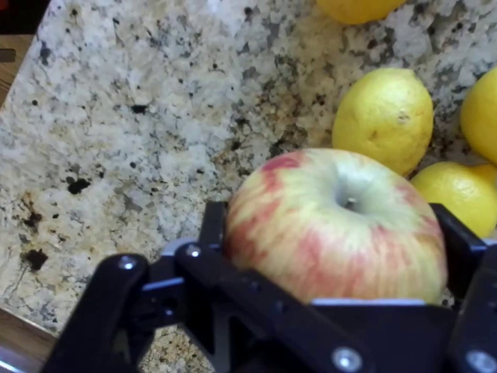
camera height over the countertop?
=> 0.260 m
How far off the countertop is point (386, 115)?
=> 0.056 m
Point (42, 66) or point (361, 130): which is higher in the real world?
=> Point (361, 130)
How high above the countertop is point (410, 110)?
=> 0.055 m
